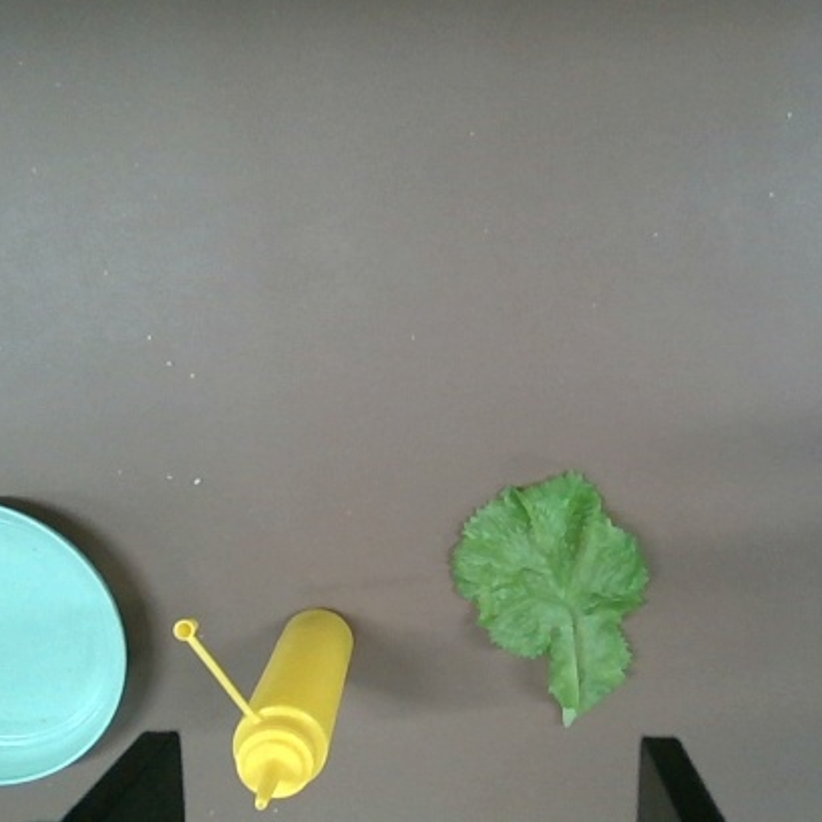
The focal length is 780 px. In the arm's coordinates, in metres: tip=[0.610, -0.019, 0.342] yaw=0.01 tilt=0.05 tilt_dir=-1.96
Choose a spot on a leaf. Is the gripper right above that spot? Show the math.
Leaf: at (551, 573)
Going straight down, the gripper lands at: (457, 477)
Gap right in the picture ≈ 0.059 m
Gap up in the picture ≈ -0.062 m
Picture right, in the arm's axes = (cos(yaw), sin(yaw)) = (cos(0.01), sin(0.01)) = (1.000, 0.010)
Picture up, in the arm's axes = (-sin(yaw), cos(yaw)) = (-0.010, 1.000)
Move = gap right × picture right + gap up × picture up = 0.059 × (1.000, 0.010) + (-0.062) × (-0.010, 1.000) = (0.060, -0.061) m
New position = tip + move = (0.610, -0.019) + (0.060, -0.061) = (0.670, -0.080) m
Length of the move = √(0.060² + (-0.061)²) = 0.086 m
Lined up (within 0.02 m)? 0.086 ≥ 0.02, so no
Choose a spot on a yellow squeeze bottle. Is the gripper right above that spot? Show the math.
Yellow squeeze bottle: at (284, 734)
Going straight down, the gripper lands at: (457, 477)
Gap right in the picture ≈ -0.083 m
Gap up in the picture ≈ -0.101 m
Picture right, in the arm's axes = (cos(yaw), sin(yaw)) = (cos(0.01), sin(0.01)) = (1.000, 0.010)
Picture up, in the arm's axes = (-sin(yaw), cos(yaw)) = (-0.010, 1.000)
Move = gap right × picture right + gap up × picture up = -0.083 × (1.000, 0.010) + (-0.101) × (-0.010, 1.000) = (-0.082, -0.102) m
New position = tip + move = (0.610, -0.019) + (-0.082, -0.102) = (0.528, -0.121) m
Length of the move = √((-0.082)² + (-0.102)²) = 0.131 m
Lined up (within 0.02 m)? 0.131 ≥ 0.02, so no
